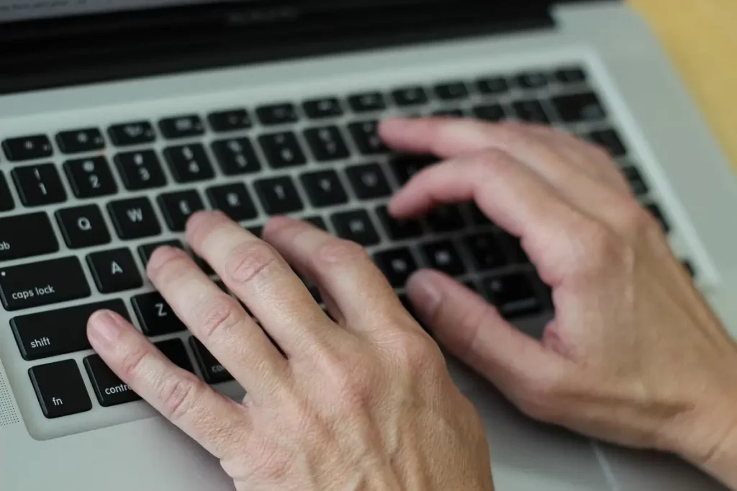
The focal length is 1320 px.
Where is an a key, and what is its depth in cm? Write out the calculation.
Position in the image: (59, 329)
Opposite edges: (18, 342), (125, 308)
Size in the image = √((125 - 18)² + (342 - 308)²) = 112 px
Real size ≈ 3.8 cm
Distance from the camera = focal length × real size / size in the image = 1320 × 3.8 / 112 = 44.8 cm
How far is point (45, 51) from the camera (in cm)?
50.9
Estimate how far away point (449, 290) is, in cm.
49.0
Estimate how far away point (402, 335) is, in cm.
45.3
